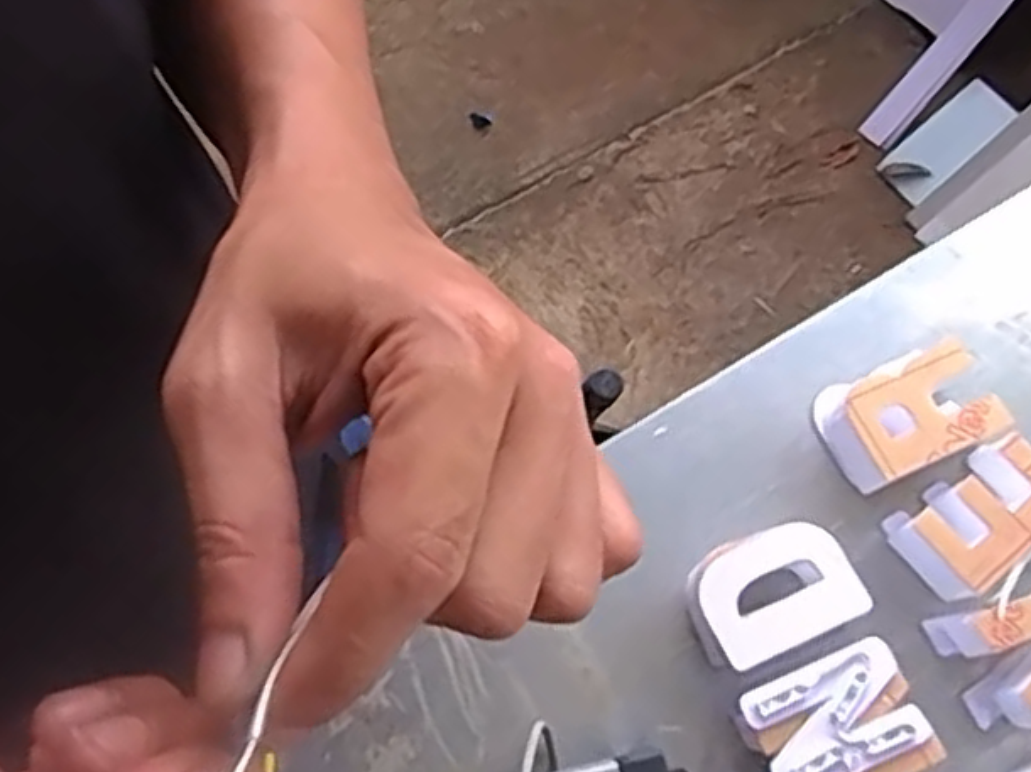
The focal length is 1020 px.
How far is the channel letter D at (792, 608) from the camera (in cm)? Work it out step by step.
Edge pixels: (695, 630), (846, 554)
Real size ~ 9.3 cm
Size in the image = sqrt((846 - 695)**2 + (630 - 554)**2) = 169 px
Depth = focal length * real size / size in the image = 1020 * 9.3 / 169 = 56.1 cm
